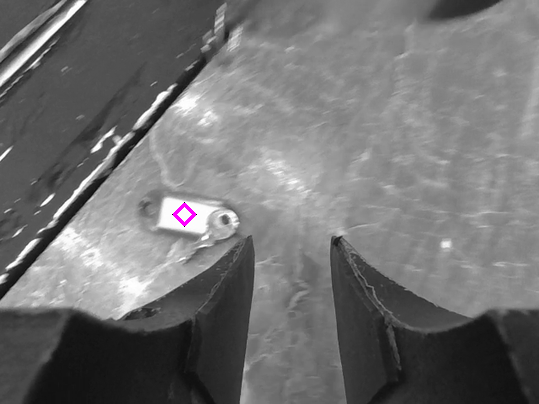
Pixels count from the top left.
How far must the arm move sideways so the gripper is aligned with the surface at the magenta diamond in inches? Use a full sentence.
In the left-right direction, the surface at the magenta diamond is displaced from the claw by 2.1 inches left.
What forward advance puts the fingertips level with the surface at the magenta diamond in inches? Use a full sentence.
The approach depth from the fingertips to the surface at the magenta diamond is about 1.0 inches.
